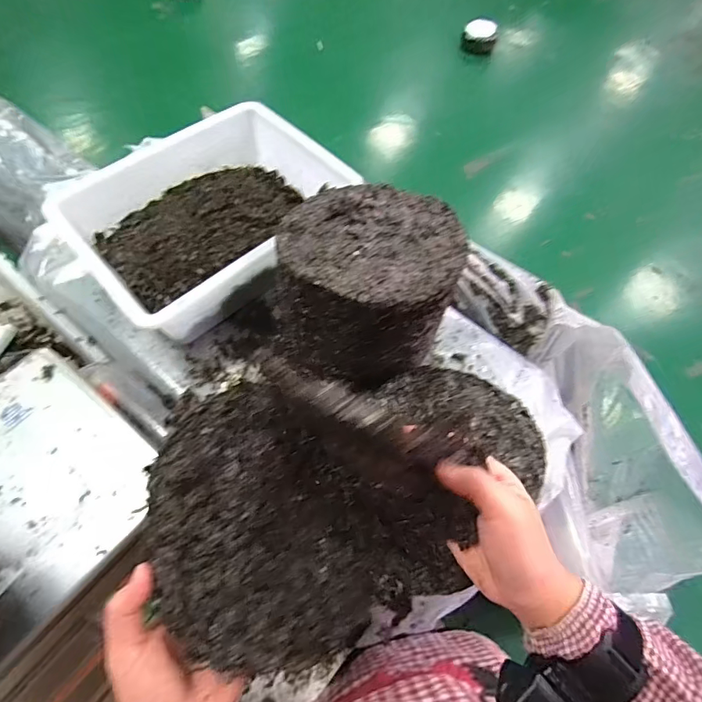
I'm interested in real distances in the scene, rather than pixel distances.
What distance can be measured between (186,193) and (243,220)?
0.391ft

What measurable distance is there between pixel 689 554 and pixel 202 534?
3.076 feet

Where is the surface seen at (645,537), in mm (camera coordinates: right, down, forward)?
(600, 379, 883)

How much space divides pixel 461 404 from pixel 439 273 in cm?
15.1

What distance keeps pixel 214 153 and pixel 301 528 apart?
62.9 cm

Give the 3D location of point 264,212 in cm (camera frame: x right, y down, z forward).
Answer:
(-12.9, -20.7, 64.8)

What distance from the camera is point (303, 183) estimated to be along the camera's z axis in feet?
2.312

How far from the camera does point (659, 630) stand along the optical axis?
0.311 m

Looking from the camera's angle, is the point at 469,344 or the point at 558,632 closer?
the point at 558,632

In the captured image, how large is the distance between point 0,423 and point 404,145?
2458 mm

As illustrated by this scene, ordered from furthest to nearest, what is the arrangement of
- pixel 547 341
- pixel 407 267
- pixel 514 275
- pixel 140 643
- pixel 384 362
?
pixel 514 275
pixel 547 341
pixel 384 362
pixel 407 267
pixel 140 643

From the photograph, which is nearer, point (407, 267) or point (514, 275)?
point (407, 267)

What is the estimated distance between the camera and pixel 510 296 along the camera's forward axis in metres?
0.704

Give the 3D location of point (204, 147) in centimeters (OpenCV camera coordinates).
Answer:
(-24.0, -33.3, 70.9)

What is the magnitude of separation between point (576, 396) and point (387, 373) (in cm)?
70.5

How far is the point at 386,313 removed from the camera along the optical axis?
432 millimetres

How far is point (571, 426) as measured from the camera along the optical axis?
601 mm

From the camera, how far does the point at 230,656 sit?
278 millimetres

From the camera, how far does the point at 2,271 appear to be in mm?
721

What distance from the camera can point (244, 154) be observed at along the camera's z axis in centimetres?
74.3

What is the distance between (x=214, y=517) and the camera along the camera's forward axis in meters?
0.323

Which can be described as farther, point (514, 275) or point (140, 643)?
point (514, 275)

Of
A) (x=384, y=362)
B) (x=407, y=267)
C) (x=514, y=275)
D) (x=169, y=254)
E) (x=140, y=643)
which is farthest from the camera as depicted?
(x=514, y=275)
